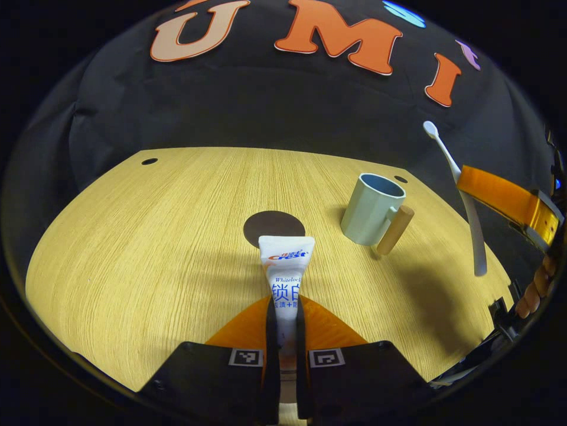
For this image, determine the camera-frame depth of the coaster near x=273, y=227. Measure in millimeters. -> 307 mm.
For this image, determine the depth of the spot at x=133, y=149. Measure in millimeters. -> 582 mm.
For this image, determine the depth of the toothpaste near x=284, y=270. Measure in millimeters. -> 136 mm.
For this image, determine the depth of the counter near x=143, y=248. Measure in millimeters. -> 226 mm.
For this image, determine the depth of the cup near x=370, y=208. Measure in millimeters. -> 247 mm.
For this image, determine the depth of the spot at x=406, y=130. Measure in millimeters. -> 602 mm.
